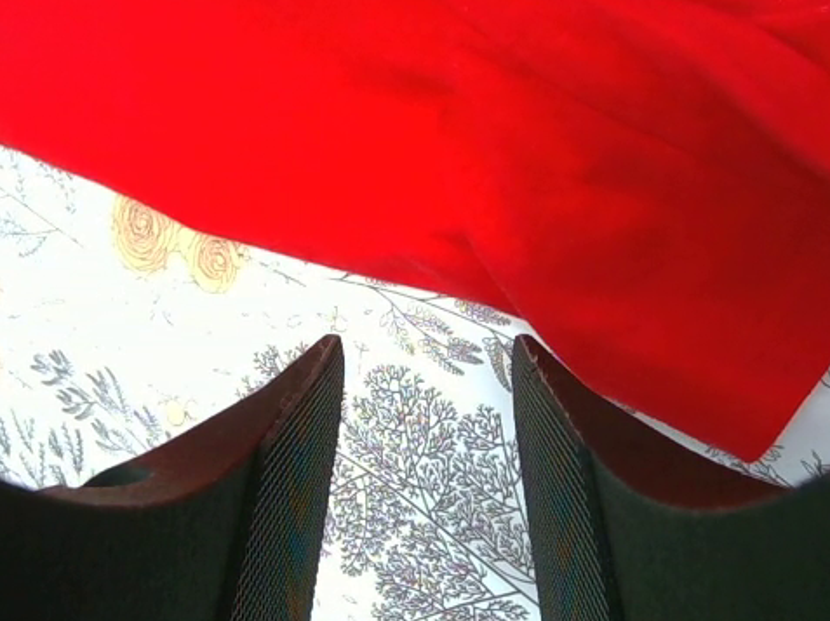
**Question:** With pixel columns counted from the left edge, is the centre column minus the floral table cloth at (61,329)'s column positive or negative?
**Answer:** positive

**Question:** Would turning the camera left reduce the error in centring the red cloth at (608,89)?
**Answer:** no

